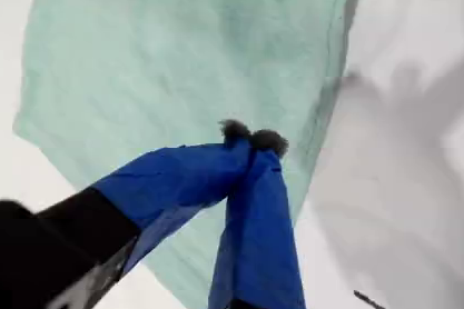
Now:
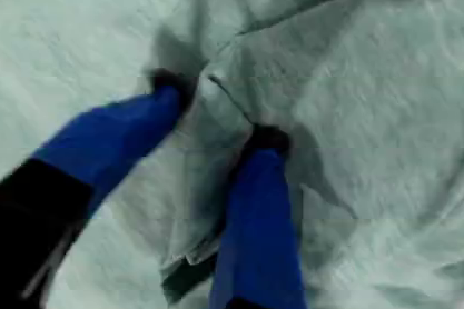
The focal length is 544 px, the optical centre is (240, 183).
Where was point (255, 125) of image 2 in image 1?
out of view
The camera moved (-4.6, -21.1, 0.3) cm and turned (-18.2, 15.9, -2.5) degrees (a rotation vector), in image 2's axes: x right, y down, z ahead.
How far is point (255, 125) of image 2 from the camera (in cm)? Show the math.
Same point in image 1: out of view, so can't triangulate
Estimated depth ≈ 14.4 cm
